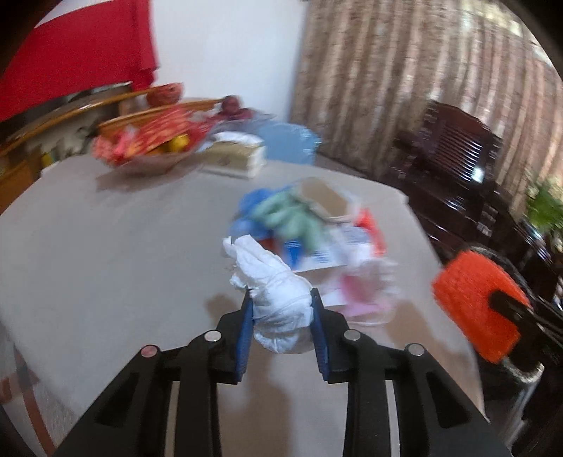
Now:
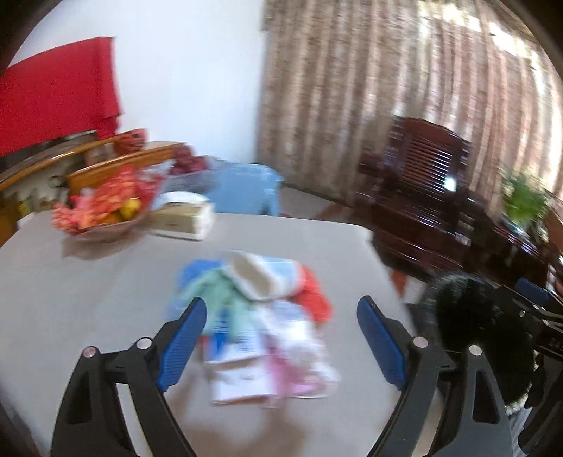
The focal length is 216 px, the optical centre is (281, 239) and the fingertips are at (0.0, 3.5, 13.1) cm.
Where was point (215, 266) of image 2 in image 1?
[284, 190]
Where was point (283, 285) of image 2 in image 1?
[356, 208]
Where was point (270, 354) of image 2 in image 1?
[343, 269]
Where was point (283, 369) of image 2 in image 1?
[350, 288]
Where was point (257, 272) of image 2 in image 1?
[334, 193]
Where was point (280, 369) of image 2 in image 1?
[348, 288]
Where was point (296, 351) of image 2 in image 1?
[368, 266]
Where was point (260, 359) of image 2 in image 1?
[333, 273]
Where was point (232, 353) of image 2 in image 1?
[308, 264]
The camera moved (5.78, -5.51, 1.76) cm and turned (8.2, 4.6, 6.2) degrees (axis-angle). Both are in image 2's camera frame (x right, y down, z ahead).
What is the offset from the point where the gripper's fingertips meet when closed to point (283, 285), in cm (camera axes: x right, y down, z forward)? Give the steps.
Match in image 1: (356, 208)
Lens distortion: small
With the camera's turn undone = (356, 208) rotated by (-8.2, -4.6, -6.2) degrees = (334, 233)
Parallax in y = 233 − 285 = -52 px
Pixels from centre = 233 − 239 = -6 px
Depth = (focal length × move down − pixels from centre × move ahead) ÷ parallax = (216 × (-5.51) − (-6) × 1.76) ÷ (-52) = (-1190.16 − (-10.56)) ÷ (-52) = -1179.6 ÷ (-52) = 22.7 cm
Right of the camera = (x − centre x) × depth ÷ focal length = (283 − 281) × 22.7 ÷ 216 = 0.2 cm
Down from the camera = (y − centre y) × depth ÷ focal length = (285 − 239) × 22.7 ÷ 216 = 4.8 cm
Offset = (right, down, depth) − fingertips = (0.2, 4.8, 22.7) − (0.0, 3.5, 13.1) = (0.2, 1.3, 9.6) cm
Between the fingers? no
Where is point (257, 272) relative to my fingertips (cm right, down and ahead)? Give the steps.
Match in image 1: (334, 193)
Lens distortion: small
With the camera's turn undone = (334, 193) rotated by (-8.2, -4.6, -6.2) degrees = (312, 221)
Parallax in x = 312 − 257 = 55 px
Pixels from centre = 312 − 281 = 31 px
Depth = (focal length × move right − pixels from centre × move ahead) ÷ parallax = (216 × 5.78 − 31 × 1.76) ÷ 55 = (1248.48 − 54.56) ÷ 55 = 1193.92 ÷ 55 = 21.7 cm
Right of the camera = (x − centre x) × depth ÷ focal length = (257 − 281) × 21.7 ÷ 216 = -2.4 cm
Down from the camera = (y − centre y) × depth ÷ focal length = (272 − 239) × 21.7 ÷ 216 = 3.3 cm
Offset = (right, down, depth) − fingertips = (-2.4, 3.3, 21.7) − (0.0, 3.5, 13.1) = (-2.4, -0.2, 8.6) cm
Between the fingers? no
